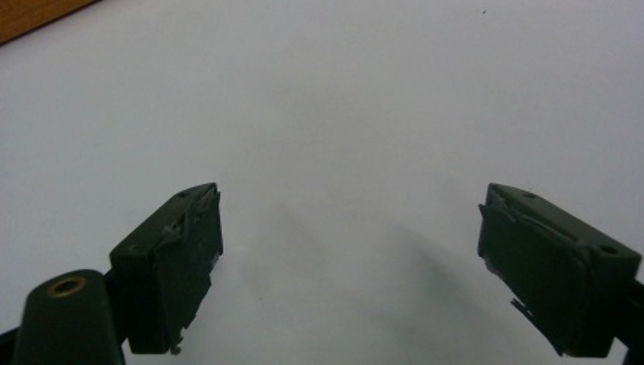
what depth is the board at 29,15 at Looks like 14.5 centimetres.
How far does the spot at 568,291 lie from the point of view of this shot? Somewhere near 6.4 centimetres.
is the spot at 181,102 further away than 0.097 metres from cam Yes.
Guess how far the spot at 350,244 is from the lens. 12.1 centimetres.
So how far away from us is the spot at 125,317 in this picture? Depth: 6.4 centimetres.
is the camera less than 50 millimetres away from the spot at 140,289 No.
